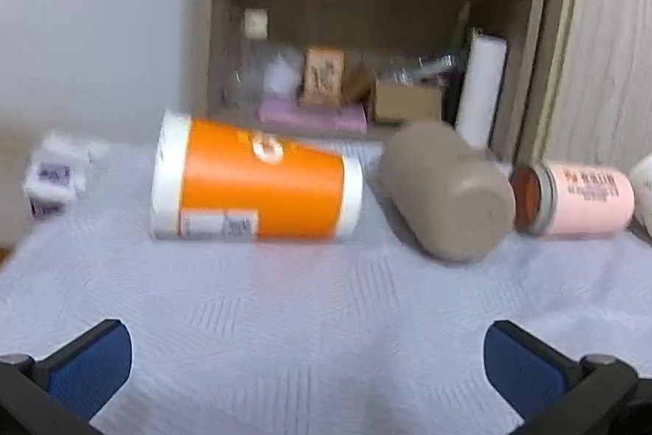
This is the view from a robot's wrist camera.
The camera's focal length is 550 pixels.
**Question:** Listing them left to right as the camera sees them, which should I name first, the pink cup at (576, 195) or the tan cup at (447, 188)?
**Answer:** The tan cup.

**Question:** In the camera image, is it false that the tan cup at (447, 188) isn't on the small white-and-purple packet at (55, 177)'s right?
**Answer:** Yes.

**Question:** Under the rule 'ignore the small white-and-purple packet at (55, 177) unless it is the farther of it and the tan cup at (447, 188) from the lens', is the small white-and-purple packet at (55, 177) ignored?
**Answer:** No.

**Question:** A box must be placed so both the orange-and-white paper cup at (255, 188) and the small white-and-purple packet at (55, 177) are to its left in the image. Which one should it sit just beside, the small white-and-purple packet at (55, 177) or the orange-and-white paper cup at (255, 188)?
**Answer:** The orange-and-white paper cup.

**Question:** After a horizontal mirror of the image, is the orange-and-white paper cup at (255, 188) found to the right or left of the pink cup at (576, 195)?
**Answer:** Right.

